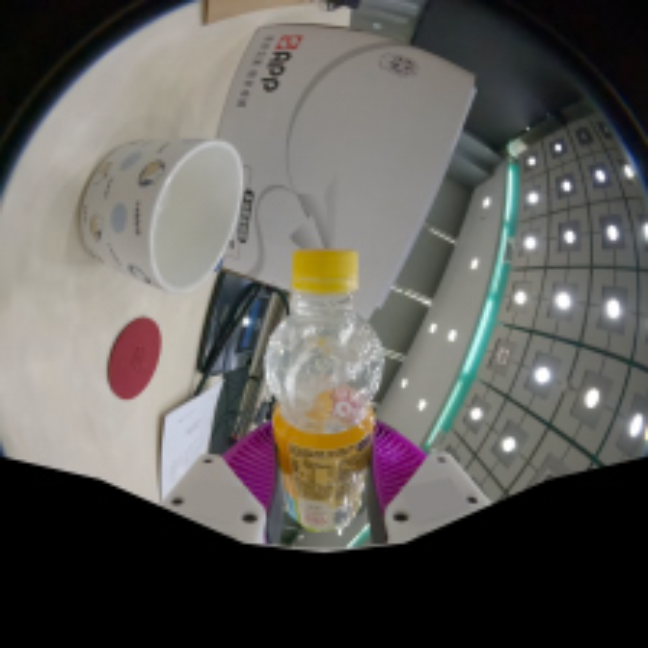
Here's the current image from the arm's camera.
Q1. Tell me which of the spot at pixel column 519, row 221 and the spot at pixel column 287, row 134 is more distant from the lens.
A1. the spot at pixel column 519, row 221

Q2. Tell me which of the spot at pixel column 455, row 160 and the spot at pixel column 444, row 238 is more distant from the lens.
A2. the spot at pixel column 444, row 238

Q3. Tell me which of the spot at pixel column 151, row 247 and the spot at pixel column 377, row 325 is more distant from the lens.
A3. the spot at pixel column 377, row 325

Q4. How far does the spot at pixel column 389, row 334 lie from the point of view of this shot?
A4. 5.32 m

